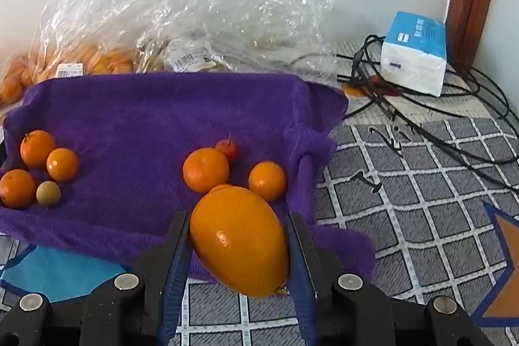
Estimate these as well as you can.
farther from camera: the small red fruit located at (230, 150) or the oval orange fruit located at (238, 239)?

the small red fruit

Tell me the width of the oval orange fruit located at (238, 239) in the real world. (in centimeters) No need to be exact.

3 centimeters

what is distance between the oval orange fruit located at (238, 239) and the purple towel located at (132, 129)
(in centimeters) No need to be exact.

27 centimeters

